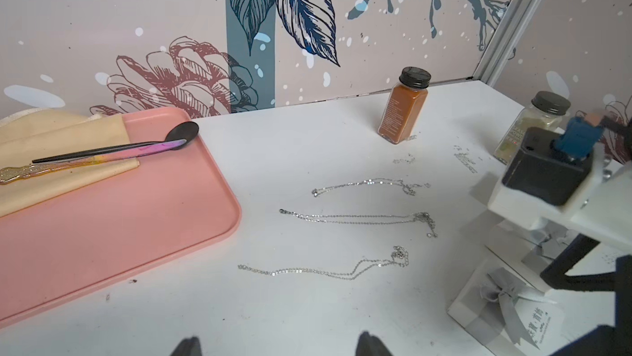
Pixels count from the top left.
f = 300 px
[request] Filling the blank in 'the orange spice jar at (409, 92) is to the ___ of the black spoon at (185, 131)', which word makes it true, left or right?
a) left b) right
[reply] b)
[request] Sliding the camera sideways to centre the black spoon at (185, 131), which way should it move, left or right?
a) right b) left
[reply] b)
